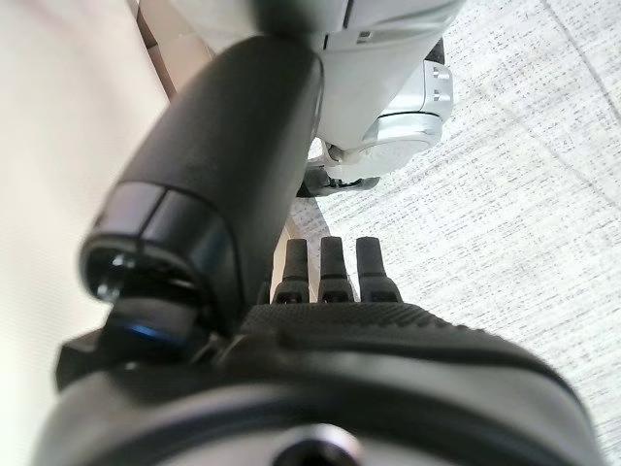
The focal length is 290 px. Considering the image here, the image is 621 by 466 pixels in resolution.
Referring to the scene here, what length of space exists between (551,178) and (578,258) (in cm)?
17.4

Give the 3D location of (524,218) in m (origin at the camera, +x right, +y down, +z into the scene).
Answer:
(0.491, -0.023, 0.610)

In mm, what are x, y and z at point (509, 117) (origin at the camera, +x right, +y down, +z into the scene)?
(456, -230, 604)

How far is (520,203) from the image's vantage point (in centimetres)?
61.0

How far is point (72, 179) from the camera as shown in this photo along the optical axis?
231mm

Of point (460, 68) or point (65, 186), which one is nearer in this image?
point (65, 186)

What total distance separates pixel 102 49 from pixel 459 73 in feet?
2.128

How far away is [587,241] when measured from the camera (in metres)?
0.592

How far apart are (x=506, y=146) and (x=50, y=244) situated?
0.761 meters

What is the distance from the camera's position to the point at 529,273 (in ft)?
2.013

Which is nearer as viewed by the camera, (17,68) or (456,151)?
(17,68)

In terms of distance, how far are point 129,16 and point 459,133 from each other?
0.615 meters

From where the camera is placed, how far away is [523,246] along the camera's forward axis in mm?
613

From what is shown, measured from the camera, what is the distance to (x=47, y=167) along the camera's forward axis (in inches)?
8.82

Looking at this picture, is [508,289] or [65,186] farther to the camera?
[508,289]

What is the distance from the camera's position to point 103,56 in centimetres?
28.9

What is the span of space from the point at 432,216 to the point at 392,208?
8.4 centimetres

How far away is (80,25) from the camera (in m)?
0.282

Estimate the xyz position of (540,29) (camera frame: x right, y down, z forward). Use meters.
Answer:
(0.511, -0.404, 0.584)

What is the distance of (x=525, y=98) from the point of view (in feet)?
1.958

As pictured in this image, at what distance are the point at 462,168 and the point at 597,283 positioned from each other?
14.12 inches
